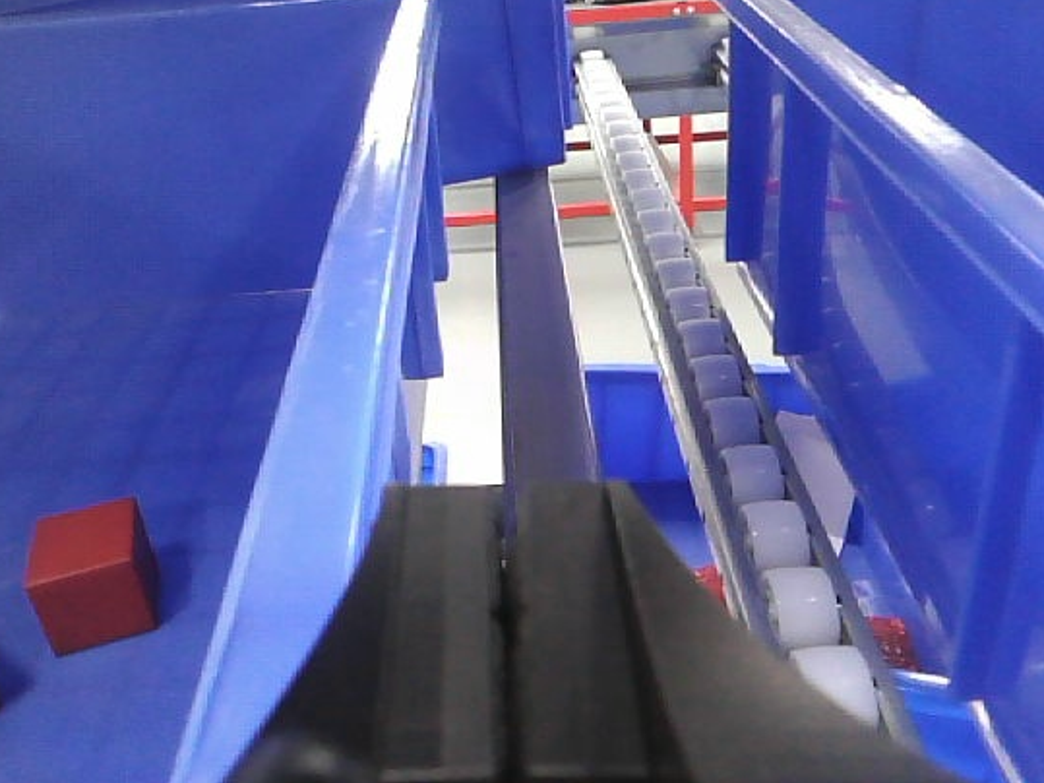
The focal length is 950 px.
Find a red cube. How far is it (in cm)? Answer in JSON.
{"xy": [92, 574], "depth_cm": 32.1}
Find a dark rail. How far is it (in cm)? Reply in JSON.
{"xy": [543, 301], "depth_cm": 51.3}
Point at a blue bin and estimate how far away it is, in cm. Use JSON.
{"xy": [337, 359], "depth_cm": 18.6}
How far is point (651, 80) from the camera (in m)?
1.091
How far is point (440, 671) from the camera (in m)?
0.075
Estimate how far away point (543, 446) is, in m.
0.399
